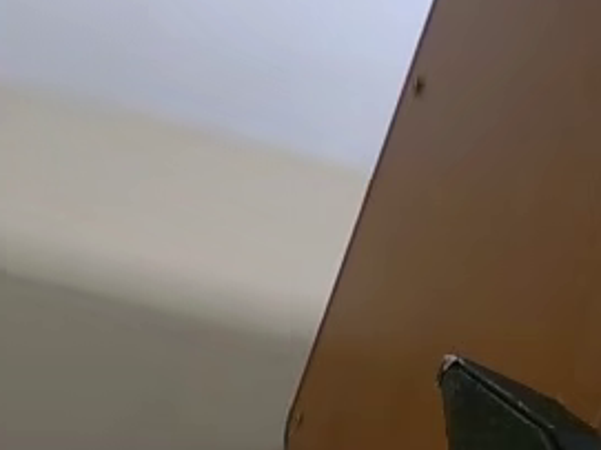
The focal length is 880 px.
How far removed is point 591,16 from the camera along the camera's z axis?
0.187 meters

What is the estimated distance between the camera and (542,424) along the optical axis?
9.4 centimetres

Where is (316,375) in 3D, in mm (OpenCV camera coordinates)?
(5, 50, 293)

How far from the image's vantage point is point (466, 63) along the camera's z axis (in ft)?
0.783

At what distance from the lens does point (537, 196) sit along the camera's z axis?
0.189 metres

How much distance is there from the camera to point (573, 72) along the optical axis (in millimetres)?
188

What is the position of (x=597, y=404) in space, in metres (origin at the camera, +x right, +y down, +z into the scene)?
(0.050, 0.031, 0.157)

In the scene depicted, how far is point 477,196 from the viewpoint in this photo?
214 mm

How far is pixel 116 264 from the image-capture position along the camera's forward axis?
0.395 m

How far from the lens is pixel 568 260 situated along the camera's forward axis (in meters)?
0.171

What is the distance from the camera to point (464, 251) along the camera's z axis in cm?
21.5
